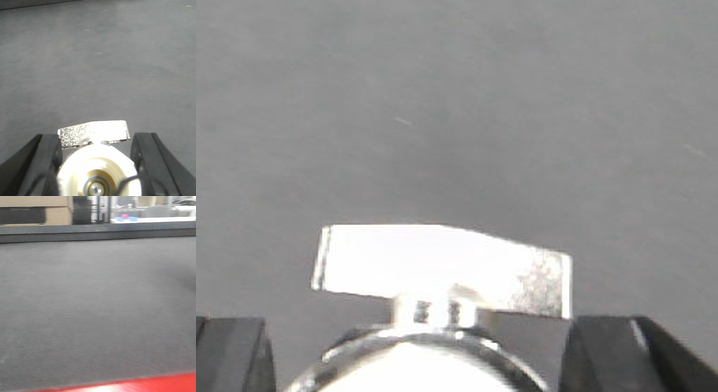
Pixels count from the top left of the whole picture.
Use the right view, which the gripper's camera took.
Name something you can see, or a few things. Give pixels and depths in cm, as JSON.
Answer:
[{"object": "flat silver handle", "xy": [445, 266], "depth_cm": 12.8}]

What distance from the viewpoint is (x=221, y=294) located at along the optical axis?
0.487m

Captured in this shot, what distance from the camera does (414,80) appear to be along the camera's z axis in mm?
605

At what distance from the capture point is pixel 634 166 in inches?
22.07

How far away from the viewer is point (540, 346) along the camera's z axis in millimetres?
476

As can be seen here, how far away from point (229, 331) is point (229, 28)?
0.581 m

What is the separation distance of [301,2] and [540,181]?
0.966 ft

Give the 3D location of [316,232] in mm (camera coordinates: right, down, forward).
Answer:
(-106, 28, 518)

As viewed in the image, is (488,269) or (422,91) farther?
(422,91)

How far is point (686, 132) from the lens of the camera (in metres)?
0.581

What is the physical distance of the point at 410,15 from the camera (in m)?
0.650

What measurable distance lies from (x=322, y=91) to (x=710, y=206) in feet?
1.070

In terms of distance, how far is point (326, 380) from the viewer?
0.098m

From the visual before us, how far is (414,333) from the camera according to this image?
0.105 m

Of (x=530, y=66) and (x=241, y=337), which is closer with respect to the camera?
(x=241, y=337)

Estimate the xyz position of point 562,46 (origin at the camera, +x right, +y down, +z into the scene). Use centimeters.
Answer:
(9.5, -13.4, 63.1)

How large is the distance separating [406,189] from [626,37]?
25.6cm

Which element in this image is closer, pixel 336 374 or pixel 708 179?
pixel 336 374
